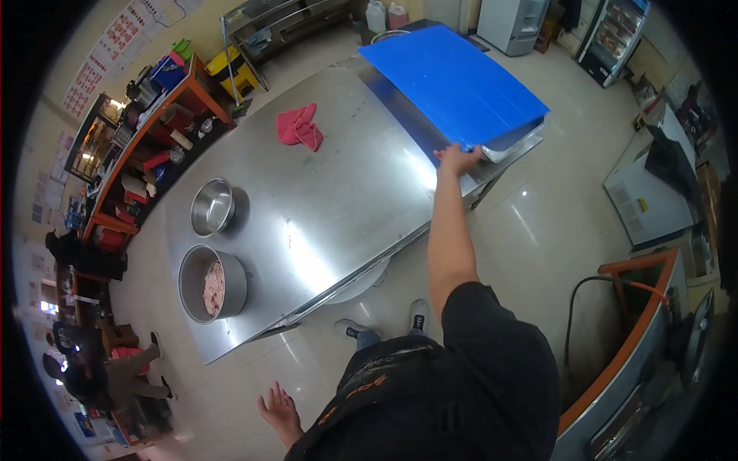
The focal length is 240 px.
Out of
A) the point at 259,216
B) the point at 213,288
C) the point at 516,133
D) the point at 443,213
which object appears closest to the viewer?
the point at 443,213

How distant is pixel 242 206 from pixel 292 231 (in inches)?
9.19

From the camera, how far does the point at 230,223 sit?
2.400 feet

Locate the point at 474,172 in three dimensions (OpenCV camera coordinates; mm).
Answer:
(287, -177, 631)

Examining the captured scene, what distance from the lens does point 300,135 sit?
2.410ft

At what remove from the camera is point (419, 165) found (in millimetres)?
666

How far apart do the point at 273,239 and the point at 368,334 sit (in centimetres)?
85.0

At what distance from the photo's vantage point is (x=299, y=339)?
1.470 metres

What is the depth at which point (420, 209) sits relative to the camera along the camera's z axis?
632mm

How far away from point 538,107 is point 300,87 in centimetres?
93.8

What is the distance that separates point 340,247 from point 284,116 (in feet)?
1.909

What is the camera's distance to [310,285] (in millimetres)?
631

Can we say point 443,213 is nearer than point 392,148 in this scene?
Yes

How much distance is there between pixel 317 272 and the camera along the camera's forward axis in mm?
641

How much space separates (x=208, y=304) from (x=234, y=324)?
0.109 metres

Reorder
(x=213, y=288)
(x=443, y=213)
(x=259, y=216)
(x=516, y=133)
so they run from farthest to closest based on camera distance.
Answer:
(x=259, y=216), (x=213, y=288), (x=516, y=133), (x=443, y=213)

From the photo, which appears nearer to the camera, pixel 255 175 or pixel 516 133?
pixel 516 133

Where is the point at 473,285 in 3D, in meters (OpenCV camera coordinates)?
(0.152, 0.081, 0.340)

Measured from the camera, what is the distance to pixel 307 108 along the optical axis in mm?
776

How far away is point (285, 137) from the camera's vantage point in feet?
2.460

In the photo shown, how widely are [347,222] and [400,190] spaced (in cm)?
17.5

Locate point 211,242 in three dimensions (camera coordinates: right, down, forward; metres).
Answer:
(-0.595, 0.032, 0.710)

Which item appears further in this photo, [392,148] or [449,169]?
[392,148]
